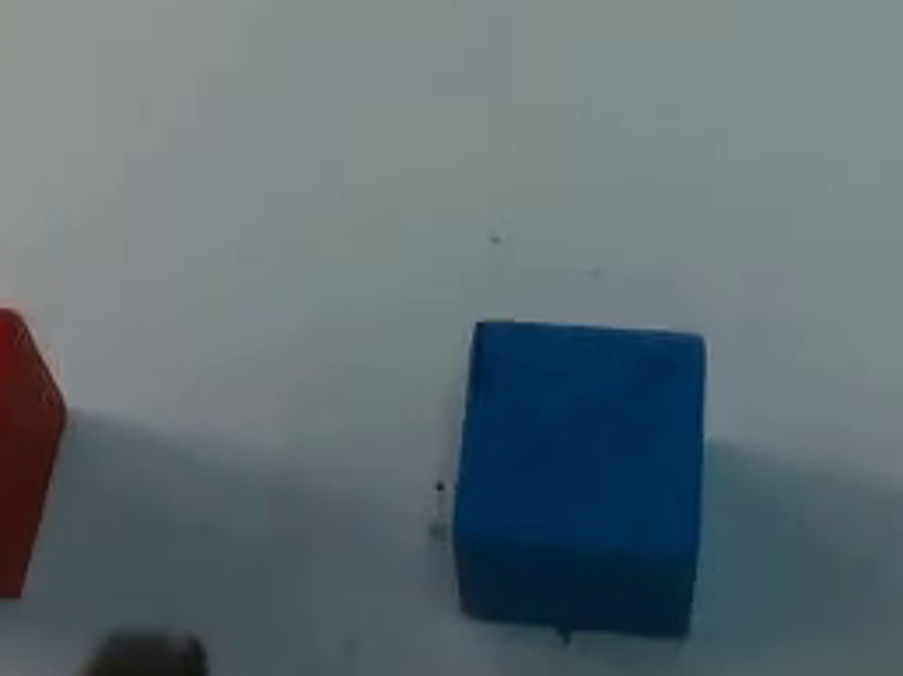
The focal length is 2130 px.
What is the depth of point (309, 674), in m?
0.470
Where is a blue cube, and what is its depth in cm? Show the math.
Location: (582, 425)
Edges: (568, 629), (591, 329)
Size in the image = sqrt((591 - 568)^2 + (629 - 329)^2) = 301 px
Real size: about 6.6 cm
Distance = focal length * real size / size in the image = 2130 * 6.6 / 301 = 46.7 cm
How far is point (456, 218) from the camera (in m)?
0.525
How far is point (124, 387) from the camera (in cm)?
51.3
